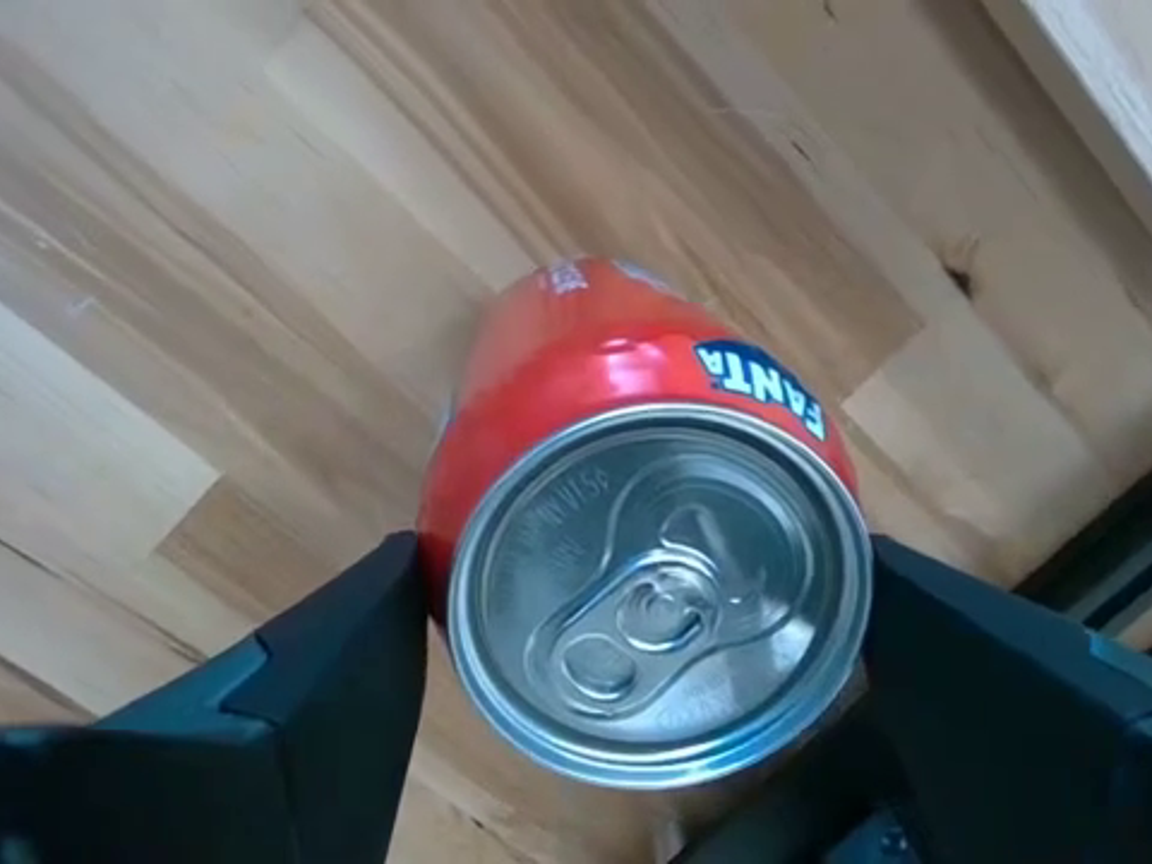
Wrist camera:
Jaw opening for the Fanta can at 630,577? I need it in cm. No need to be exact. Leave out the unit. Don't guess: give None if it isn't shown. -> 6
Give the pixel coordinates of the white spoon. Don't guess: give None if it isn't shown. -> None
